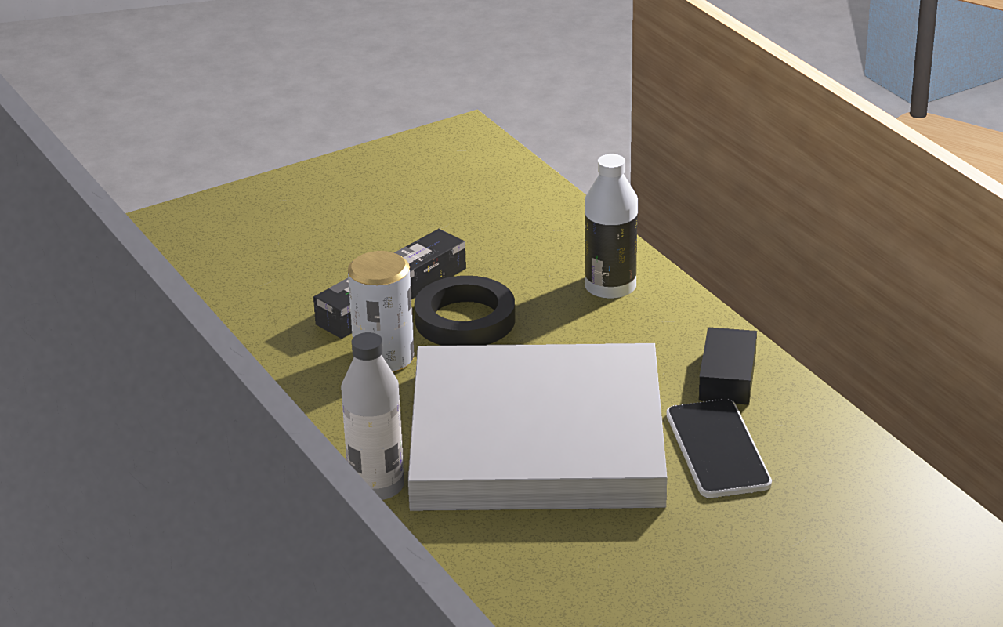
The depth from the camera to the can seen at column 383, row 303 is 2.32 m.
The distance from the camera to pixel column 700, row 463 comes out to 2.22 m.
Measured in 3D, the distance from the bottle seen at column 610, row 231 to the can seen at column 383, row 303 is 0.29 m.
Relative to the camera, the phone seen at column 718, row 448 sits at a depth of 2.24 m.
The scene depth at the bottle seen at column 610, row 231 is 2.45 m.
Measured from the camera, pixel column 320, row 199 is 2.70 m away.
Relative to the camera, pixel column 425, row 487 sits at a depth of 2.16 m.
